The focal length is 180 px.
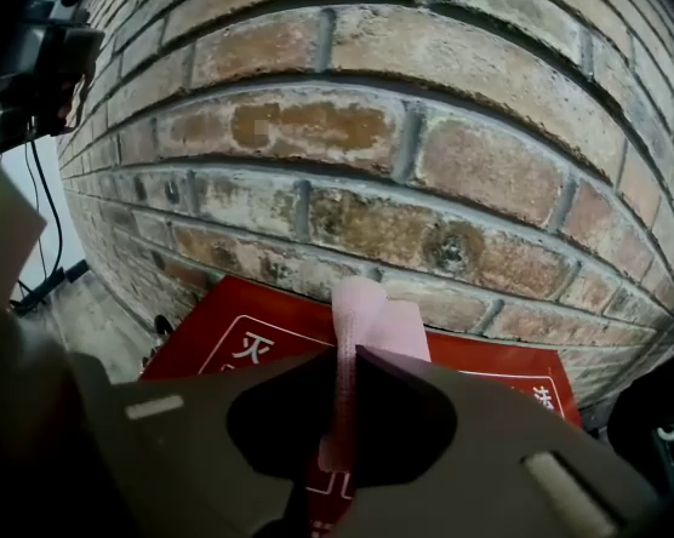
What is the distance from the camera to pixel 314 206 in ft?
0.419

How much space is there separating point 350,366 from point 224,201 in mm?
163

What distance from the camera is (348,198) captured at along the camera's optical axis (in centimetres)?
11.8

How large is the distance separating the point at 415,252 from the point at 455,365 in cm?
9.2

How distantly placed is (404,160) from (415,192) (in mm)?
21

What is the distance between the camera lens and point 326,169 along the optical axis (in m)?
0.111

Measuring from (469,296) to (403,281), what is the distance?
6.2 centimetres

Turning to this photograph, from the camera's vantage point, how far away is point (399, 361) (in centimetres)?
7.6

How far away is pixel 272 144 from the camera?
4.29 inches

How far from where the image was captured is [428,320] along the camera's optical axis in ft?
0.525

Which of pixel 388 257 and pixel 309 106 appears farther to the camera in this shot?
pixel 388 257

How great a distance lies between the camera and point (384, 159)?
0.323 feet

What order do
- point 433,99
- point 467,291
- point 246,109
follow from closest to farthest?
point 433,99, point 246,109, point 467,291

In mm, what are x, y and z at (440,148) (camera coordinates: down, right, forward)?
(-71, 61, 86)

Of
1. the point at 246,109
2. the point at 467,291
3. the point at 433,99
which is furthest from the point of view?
the point at 467,291

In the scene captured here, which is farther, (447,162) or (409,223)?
(409,223)

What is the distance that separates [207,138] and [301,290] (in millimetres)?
160

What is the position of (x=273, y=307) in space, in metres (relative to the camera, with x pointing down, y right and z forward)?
(0.032, -0.052, 0.146)

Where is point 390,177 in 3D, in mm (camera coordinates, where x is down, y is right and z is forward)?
(-58, 34, 104)

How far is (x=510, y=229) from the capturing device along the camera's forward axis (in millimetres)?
96

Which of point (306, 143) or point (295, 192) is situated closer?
point (306, 143)

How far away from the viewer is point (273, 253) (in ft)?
0.531

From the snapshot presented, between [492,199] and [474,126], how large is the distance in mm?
48
